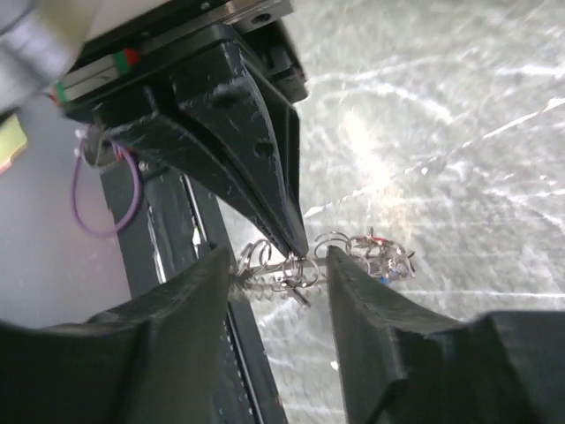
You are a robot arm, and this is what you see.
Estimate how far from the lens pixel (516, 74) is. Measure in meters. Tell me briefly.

Pixel (516, 74) appears at a camera distance of 0.407m.

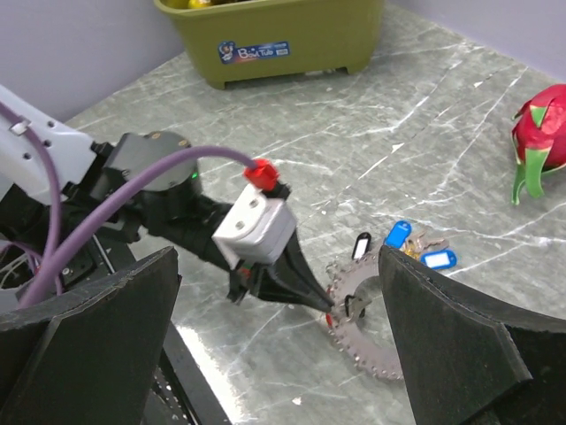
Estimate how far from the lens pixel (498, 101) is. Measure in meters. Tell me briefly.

Pixel (498, 101) appears at a camera distance of 0.563m.

